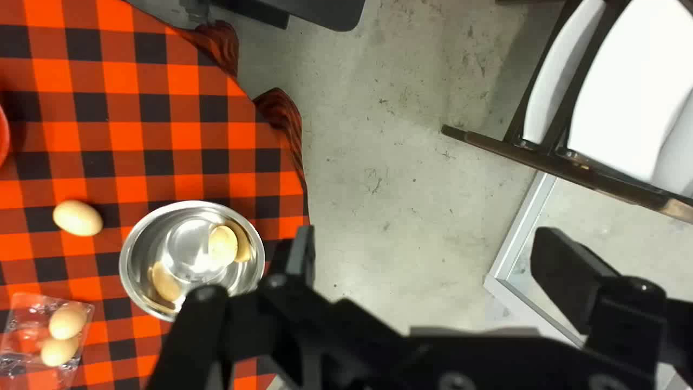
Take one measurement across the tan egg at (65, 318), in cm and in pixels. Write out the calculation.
Physical size ≈ 4.7 cm
Edge pixels: (58, 308), (76, 335)
Size in the image = √((76 − 58)² + (335 − 308)²) = 32 px
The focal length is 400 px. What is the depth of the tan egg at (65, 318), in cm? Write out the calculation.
Distance = focal length × physical size ÷ size in the image = 400 × 4.7 ÷ 32 = 58.8 cm
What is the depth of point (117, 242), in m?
0.614
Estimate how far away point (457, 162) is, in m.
1.581
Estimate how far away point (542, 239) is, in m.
0.155
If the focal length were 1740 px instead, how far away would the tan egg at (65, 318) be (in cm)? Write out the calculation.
Distance = focal length × physical size ÷ size in the image = 1740 × 4.7 ÷ 32 = 255.6 cm
